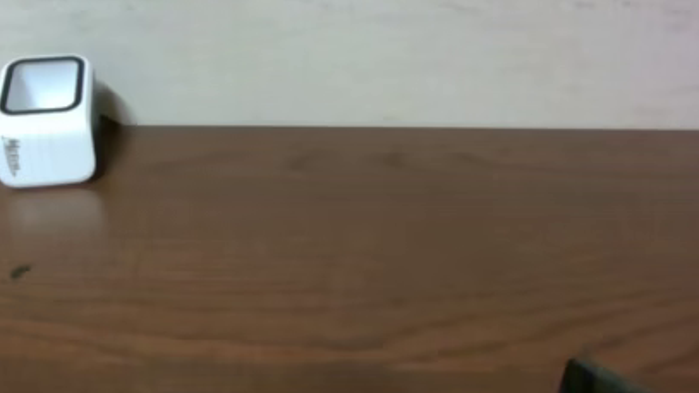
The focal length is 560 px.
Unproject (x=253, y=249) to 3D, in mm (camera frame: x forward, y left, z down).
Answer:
(410, 72, 40)

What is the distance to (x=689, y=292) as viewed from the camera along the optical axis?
0.405m

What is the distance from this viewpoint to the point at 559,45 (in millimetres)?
599

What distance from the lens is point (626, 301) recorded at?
0.392 meters

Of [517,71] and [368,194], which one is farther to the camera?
[517,71]

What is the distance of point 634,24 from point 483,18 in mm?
149

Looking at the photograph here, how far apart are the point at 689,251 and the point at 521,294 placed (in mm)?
151

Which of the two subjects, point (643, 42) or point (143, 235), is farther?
point (643, 42)

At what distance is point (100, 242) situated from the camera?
1.329ft

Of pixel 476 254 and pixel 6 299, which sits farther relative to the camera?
pixel 476 254

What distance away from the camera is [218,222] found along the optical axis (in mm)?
440

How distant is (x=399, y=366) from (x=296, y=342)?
2.42 inches

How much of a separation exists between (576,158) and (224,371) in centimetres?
42.1

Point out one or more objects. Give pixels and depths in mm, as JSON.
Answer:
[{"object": "plain pale wall", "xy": [413, 4], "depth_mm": 564}]

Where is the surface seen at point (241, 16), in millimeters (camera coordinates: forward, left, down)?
(554, 109, -181)

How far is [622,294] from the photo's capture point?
15.62 inches

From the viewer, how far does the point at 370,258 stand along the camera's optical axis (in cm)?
41.2

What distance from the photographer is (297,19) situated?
560mm
